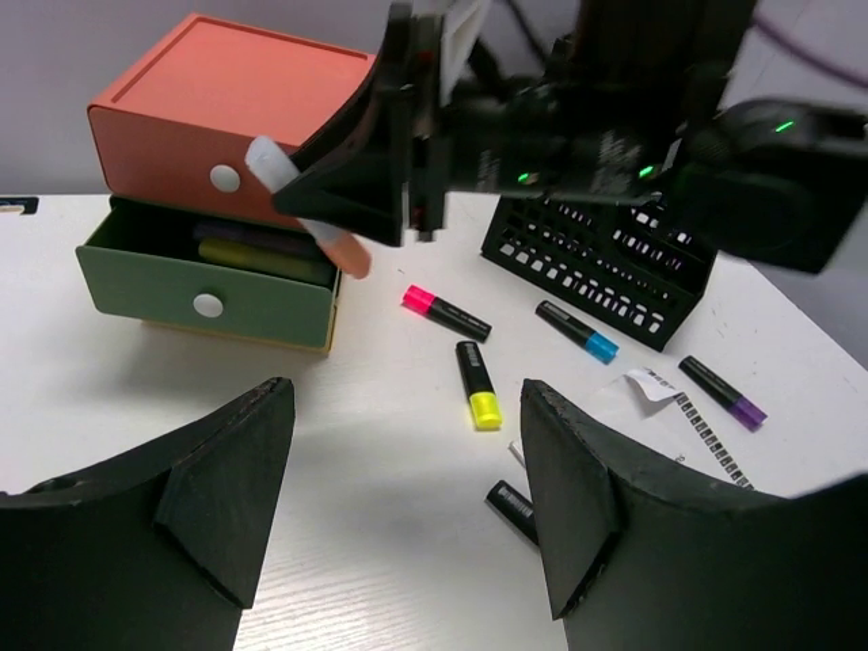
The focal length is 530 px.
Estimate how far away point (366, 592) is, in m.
0.392
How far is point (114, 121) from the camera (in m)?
0.367
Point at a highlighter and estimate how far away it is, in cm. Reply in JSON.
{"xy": [475, 373], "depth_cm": 54.3}
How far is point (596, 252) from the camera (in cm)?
62.4
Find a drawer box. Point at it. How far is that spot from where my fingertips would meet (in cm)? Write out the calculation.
Where the fingertips would meet: pixel (404, 390), depth ≈ 14.9 cm
Drawer box: pixel (145, 271), depth ≈ 38.5 cm
Forward = object depth − fingertip depth = 38.5 − 14.9 = 23.6 cm
Right of the fingertips ≈ -19.7 cm
Down from the fingertips ≈ -6.0 cm
Distance = √(forward² + right² + down²) = √(23.6² + (-19.7)² + (-6.0)²) = 31.3 cm
